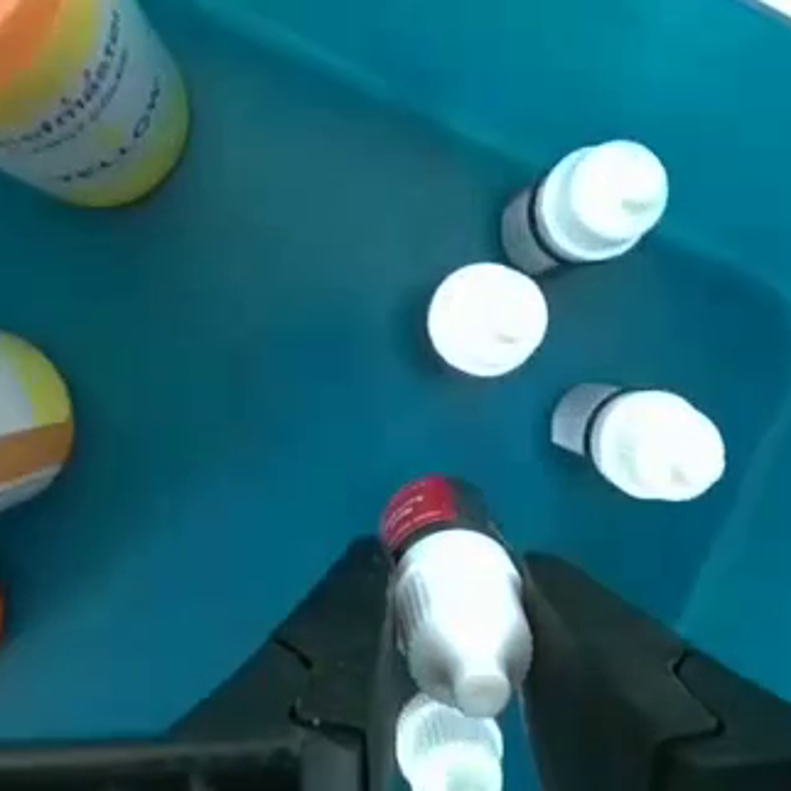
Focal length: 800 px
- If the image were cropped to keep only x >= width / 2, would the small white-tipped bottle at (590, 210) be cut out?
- no
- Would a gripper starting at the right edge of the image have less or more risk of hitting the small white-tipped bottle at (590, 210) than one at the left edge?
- more
